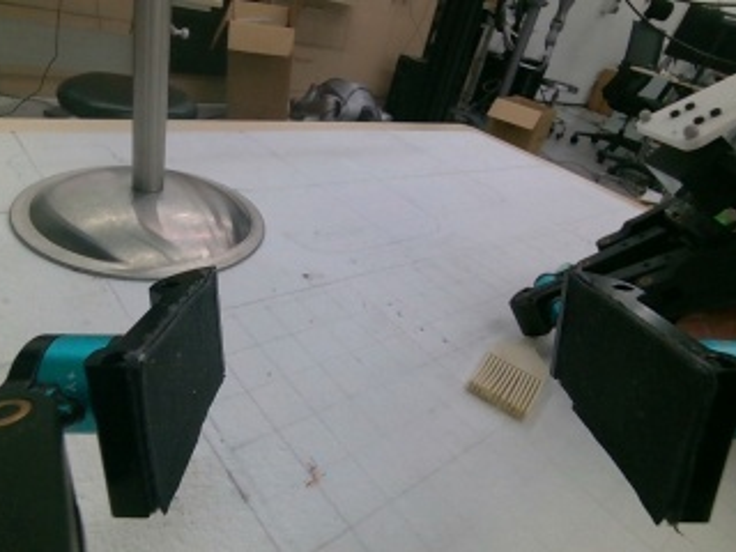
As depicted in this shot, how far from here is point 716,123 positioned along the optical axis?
23.4cm

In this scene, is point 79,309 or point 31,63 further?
point 31,63

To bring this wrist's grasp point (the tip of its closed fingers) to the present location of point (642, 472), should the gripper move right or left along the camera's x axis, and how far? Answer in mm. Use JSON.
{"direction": "right", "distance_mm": 38}

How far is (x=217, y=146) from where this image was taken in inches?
17.50

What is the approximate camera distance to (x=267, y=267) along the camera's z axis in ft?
0.97

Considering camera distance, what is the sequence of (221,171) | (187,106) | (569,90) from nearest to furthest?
(221,171) → (187,106) → (569,90)

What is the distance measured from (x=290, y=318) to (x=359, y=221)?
0.462 ft

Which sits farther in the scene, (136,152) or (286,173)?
(286,173)

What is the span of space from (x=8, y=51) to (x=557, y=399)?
6.545 feet

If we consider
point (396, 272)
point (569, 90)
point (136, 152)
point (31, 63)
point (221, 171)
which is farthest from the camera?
point (569, 90)

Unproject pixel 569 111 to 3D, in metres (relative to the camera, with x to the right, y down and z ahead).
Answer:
(1.560, -1.281, 3.962)

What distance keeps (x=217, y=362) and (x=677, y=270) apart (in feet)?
0.78

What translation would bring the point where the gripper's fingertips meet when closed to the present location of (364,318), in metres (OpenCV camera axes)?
(-0.006, 0.016, 0.164)

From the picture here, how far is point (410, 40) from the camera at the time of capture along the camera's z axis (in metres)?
3.23

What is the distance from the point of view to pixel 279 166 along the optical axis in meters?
0.44

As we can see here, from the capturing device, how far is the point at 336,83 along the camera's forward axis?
254.6 centimetres

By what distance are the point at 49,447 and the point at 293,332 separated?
0.654 ft

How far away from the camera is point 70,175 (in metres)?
0.31

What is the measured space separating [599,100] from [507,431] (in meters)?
4.39

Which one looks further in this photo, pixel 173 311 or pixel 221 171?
pixel 221 171

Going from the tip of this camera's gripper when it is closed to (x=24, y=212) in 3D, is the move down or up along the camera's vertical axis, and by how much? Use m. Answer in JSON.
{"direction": "up", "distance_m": 0.043}

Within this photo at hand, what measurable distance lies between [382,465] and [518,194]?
408 millimetres

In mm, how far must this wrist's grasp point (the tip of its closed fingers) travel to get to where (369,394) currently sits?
124

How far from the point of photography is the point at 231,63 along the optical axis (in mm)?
2132

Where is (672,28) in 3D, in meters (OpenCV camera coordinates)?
(2.039, -1.660, 3.439)

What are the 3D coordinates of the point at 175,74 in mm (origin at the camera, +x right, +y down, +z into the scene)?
(-971, -1016, 2460)

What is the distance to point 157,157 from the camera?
29.4 centimetres
